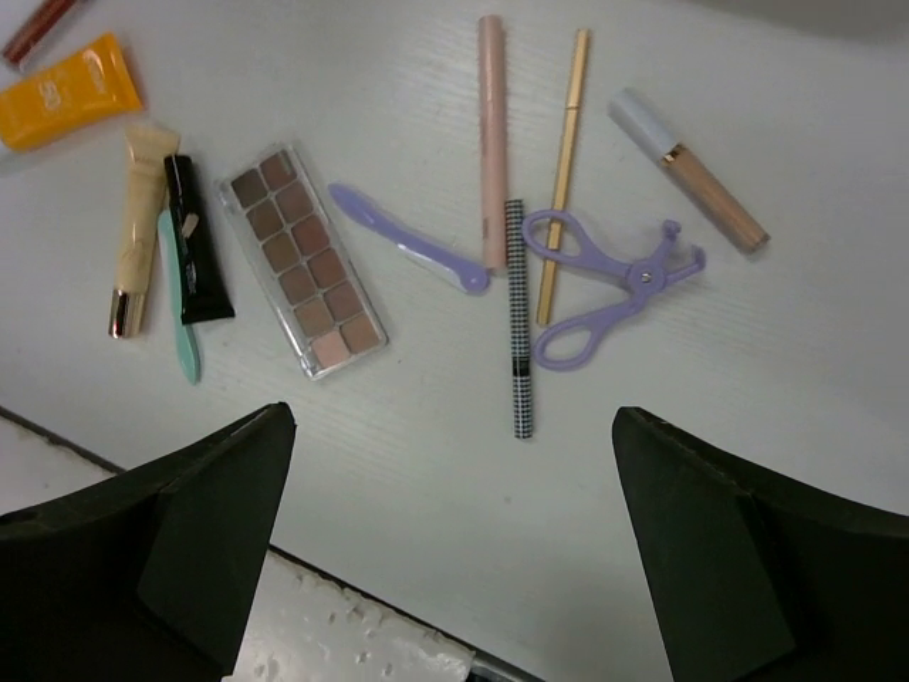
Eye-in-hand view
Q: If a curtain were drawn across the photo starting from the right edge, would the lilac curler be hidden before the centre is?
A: yes
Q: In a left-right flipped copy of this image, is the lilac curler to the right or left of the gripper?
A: left
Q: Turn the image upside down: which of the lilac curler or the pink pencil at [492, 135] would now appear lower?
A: the pink pencil
